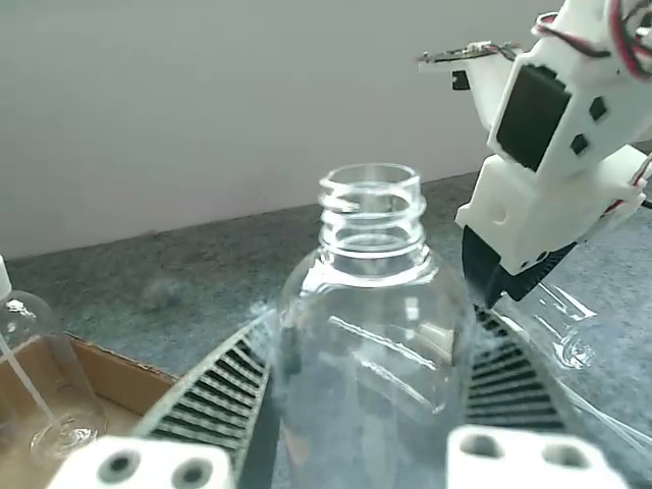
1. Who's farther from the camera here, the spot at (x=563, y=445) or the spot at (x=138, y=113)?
The spot at (x=138, y=113)
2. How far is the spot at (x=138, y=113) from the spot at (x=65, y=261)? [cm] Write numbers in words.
Fifteen centimetres
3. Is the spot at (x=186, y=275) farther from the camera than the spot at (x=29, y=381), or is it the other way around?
The spot at (x=186, y=275)
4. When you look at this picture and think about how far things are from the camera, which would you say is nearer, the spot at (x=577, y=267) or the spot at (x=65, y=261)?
The spot at (x=577, y=267)
